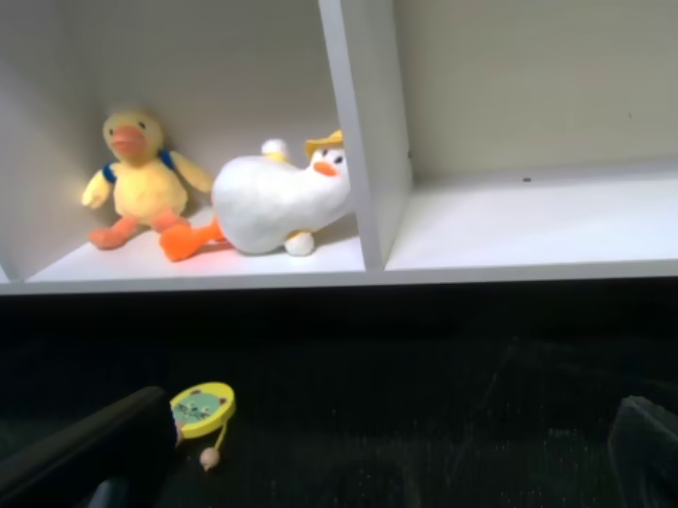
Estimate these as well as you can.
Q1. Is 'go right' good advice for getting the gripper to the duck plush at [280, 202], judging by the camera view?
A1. No

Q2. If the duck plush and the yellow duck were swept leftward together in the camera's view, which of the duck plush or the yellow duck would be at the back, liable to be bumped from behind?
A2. The duck plush

